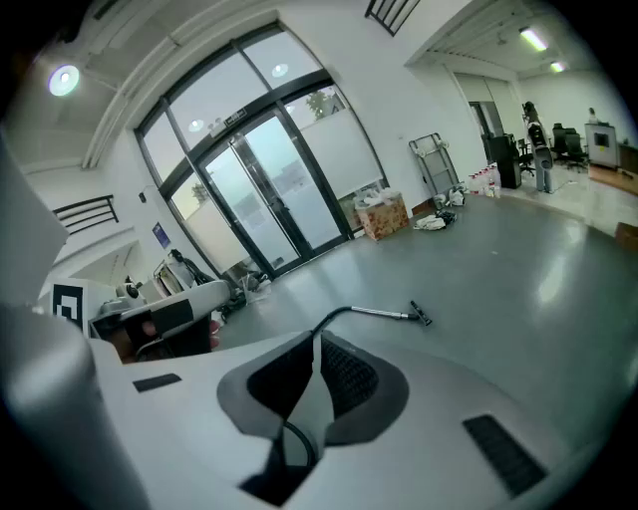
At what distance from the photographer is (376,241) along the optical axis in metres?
2.09

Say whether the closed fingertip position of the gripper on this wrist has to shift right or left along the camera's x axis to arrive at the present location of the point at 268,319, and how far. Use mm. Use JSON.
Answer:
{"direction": "left", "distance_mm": 611}

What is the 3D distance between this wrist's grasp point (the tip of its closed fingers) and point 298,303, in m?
1.72

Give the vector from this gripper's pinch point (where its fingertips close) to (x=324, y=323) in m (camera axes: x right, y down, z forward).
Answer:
(0.055, 0.539, 1.172)

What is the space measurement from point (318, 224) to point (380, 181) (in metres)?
1.25

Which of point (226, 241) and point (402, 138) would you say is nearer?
point (402, 138)

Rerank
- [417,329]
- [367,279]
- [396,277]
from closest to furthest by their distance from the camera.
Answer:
[417,329]
[396,277]
[367,279]

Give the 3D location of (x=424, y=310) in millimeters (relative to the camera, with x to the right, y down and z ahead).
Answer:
(745, 381, 915)

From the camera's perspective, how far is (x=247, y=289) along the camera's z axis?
2.38 m

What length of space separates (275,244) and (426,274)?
7.107 feet

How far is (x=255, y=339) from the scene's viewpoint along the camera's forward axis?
1515mm

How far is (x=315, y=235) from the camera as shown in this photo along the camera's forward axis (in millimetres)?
2502

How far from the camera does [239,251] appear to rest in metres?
2.50

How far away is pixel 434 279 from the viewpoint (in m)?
1.07

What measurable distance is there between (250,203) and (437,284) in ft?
8.40

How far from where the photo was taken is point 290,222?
2.35 m

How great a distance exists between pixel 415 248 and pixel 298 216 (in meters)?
1.72

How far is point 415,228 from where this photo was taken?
6.094 ft

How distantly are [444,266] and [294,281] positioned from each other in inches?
74.35

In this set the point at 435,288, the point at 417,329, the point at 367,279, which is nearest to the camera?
the point at 417,329

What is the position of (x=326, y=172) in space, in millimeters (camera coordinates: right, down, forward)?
(112, -1277, 2125)

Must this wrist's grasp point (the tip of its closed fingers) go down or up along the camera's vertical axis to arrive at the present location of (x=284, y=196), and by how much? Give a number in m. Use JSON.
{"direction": "up", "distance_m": 0.979}

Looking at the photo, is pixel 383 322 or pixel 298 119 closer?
pixel 383 322

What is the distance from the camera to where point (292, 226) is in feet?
7.81

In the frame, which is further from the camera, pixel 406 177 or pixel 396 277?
pixel 406 177

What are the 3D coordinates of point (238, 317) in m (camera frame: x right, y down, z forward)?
(-1.258, 0.951, 2.119)

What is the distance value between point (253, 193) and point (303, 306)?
5.955 feet
